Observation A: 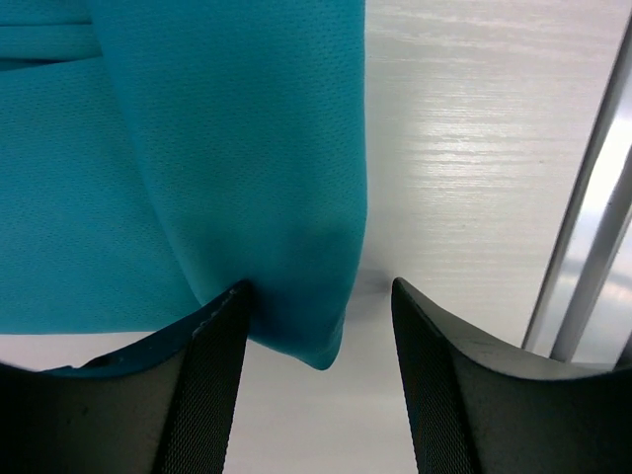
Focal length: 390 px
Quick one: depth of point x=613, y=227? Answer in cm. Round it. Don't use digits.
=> fourteen centimetres
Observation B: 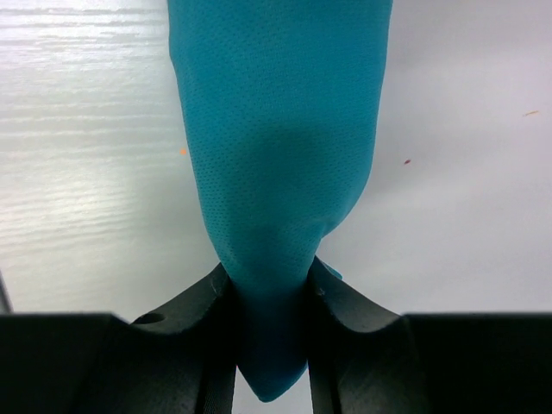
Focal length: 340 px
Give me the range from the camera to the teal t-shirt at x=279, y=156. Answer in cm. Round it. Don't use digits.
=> ten centimetres
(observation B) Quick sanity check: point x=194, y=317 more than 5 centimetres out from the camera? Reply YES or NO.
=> YES
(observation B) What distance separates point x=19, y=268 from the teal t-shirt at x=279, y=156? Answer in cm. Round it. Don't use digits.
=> twelve centimetres
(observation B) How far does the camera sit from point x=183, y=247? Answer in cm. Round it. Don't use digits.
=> sixteen centimetres
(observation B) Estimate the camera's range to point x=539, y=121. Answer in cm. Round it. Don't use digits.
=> twenty-two centimetres
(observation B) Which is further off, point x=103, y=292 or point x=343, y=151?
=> point x=103, y=292
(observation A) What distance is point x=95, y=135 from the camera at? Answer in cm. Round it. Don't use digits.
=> twelve centimetres
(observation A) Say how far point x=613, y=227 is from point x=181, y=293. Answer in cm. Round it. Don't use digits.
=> sixteen centimetres
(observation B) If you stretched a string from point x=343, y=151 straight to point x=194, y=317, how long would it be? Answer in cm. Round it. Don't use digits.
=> seven centimetres
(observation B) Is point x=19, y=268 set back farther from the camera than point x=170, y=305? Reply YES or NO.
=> YES
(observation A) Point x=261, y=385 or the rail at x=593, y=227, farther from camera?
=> point x=261, y=385
